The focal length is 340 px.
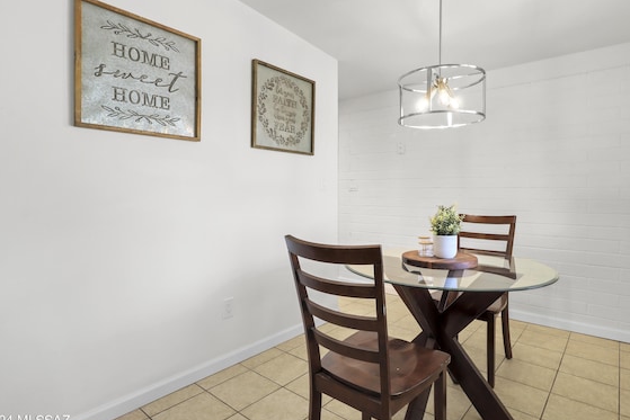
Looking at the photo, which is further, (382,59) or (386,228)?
(386,228)

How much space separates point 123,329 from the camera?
5.95ft

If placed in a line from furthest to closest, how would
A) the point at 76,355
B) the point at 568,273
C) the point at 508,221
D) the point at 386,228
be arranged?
the point at 386,228 > the point at 568,273 > the point at 508,221 > the point at 76,355

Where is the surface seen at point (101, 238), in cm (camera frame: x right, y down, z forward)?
(-103, 13, 173)

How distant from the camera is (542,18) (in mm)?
2276

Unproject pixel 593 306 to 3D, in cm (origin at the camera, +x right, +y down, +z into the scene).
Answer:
(232, 81, 277)

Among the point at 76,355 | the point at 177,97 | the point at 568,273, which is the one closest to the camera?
the point at 76,355

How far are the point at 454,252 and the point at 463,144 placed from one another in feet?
6.38

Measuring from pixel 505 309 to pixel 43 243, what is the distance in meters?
2.61

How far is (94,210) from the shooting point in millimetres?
1696

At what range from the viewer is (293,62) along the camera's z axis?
2.70 meters

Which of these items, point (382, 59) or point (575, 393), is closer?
point (575, 393)

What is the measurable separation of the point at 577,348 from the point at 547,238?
912 mm

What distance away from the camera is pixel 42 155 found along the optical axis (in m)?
1.54

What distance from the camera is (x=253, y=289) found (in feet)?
8.03

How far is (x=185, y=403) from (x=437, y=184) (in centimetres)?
295

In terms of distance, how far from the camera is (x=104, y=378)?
1.76 meters

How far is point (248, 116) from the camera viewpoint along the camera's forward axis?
7.78 ft

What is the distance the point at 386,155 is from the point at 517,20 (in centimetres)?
192

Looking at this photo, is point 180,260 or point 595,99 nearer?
point 180,260

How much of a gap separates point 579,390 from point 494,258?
890 millimetres

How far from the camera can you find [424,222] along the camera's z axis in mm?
3731

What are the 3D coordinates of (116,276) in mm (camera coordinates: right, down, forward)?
(-987, 330, 1787)
